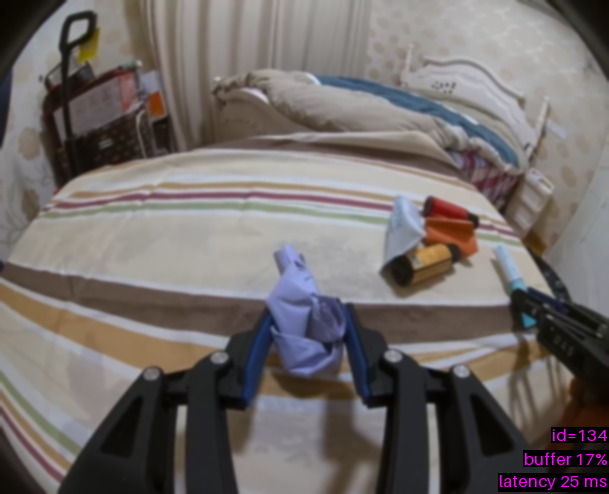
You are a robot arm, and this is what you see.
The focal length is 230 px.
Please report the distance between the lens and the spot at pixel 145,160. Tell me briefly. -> Somewhere near 27.4 cm.
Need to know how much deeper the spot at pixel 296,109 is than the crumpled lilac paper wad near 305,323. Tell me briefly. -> Roughly 40.3 cm farther from the camera.
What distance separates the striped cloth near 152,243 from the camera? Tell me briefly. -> Estimated at 17.1 cm.
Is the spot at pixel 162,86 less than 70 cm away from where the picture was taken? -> no
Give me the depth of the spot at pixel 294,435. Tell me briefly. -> That's 9.2 cm.
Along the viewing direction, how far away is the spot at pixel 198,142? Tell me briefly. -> 155.5 cm.
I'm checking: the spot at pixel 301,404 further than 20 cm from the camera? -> no
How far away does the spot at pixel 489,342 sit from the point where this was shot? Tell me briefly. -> About 13.1 cm.
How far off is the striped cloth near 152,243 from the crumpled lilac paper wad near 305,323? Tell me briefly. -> About 15.3 cm.
